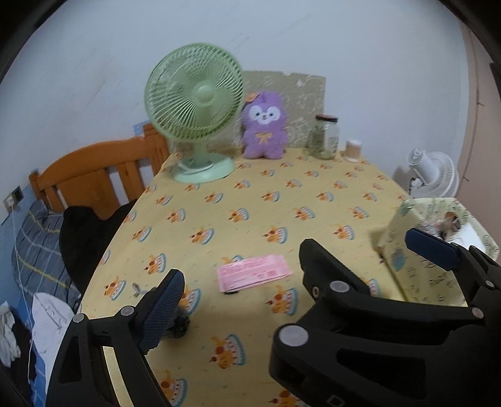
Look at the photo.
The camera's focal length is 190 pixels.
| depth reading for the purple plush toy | 50 cm |
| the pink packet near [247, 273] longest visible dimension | 9 cm |
